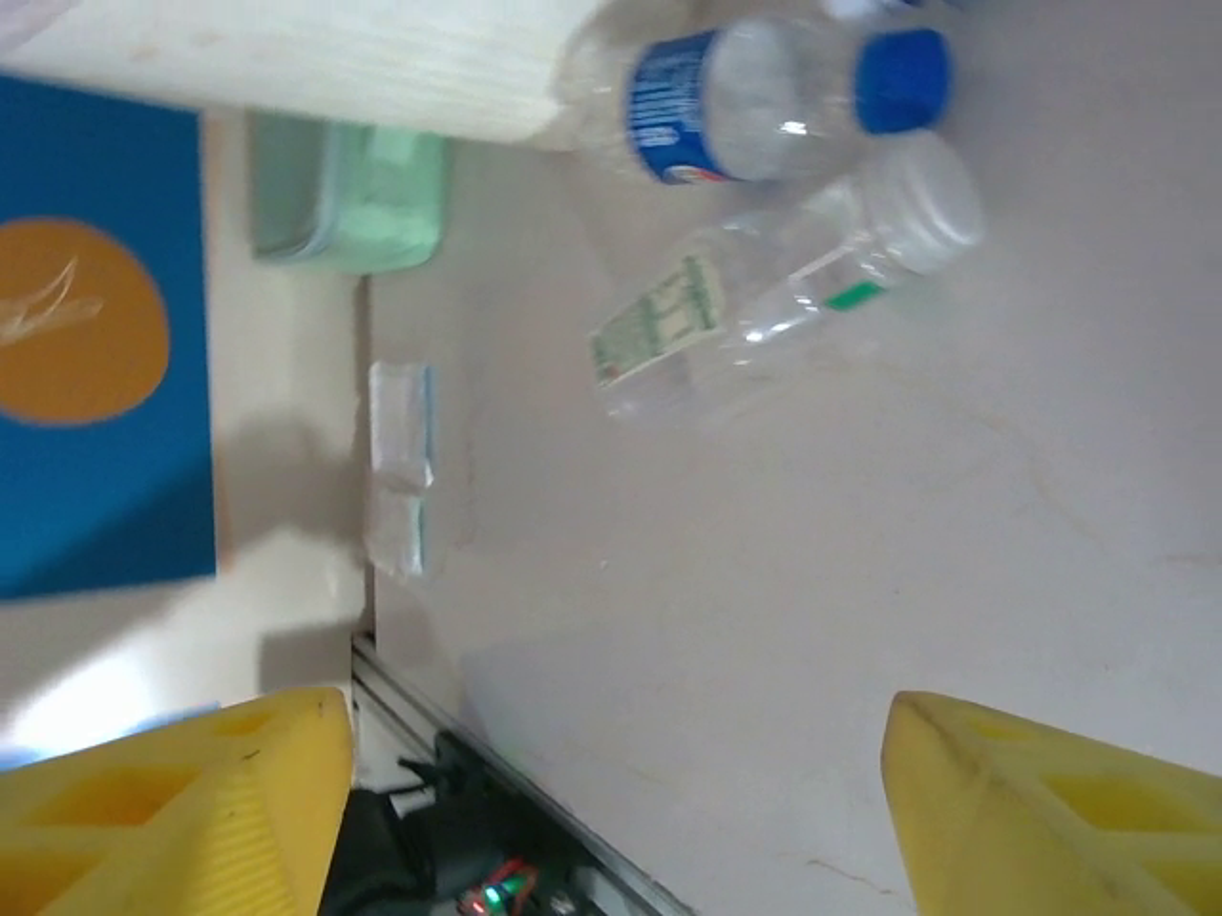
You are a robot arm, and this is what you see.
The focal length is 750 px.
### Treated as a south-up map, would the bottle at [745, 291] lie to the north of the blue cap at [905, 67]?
Yes

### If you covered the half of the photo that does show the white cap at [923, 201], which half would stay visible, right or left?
Left

